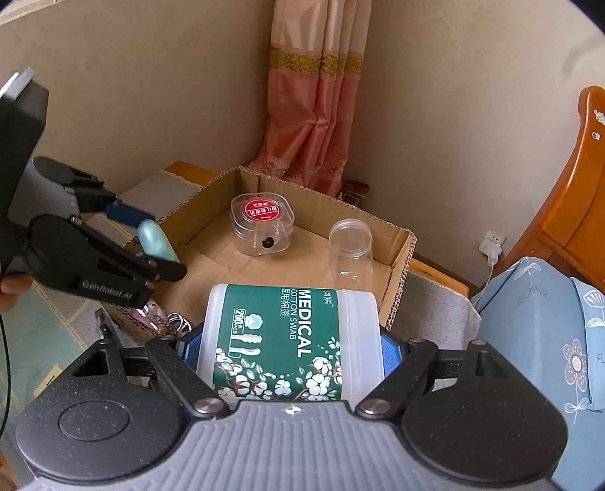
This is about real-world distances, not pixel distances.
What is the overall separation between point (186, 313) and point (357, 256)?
203mm

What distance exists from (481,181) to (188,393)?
1014 mm

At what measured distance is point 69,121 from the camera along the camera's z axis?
286 mm

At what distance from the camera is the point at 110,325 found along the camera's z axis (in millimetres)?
247

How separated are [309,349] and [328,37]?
0.64m

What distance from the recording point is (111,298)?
131 mm

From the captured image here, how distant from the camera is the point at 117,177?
0.43 metres

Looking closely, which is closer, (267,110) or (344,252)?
(344,252)

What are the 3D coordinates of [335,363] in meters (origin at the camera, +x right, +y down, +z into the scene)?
(0.016, 0.040, 0.101)

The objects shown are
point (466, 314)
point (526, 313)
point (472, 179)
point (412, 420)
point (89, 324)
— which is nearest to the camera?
point (412, 420)

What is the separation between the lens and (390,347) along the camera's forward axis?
0.10m

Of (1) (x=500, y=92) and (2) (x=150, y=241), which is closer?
(2) (x=150, y=241)

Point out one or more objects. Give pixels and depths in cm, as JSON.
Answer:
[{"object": "cardboard box", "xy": [401, 272], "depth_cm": 27.0}, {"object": "jar", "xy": [350, 246], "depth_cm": 32.5}, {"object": "white swab tub", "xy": [284, 340], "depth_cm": 10.7}, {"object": "pink curtain", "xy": [314, 110], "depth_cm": 63.6}, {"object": "red label", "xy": [261, 209], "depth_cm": 32.9}]

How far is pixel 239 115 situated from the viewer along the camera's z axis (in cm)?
66.0

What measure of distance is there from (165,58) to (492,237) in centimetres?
112.0

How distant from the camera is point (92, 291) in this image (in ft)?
0.40

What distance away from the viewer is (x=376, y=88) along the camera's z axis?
0.77 metres

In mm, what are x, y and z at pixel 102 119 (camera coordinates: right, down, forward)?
(-313, -229, 341)
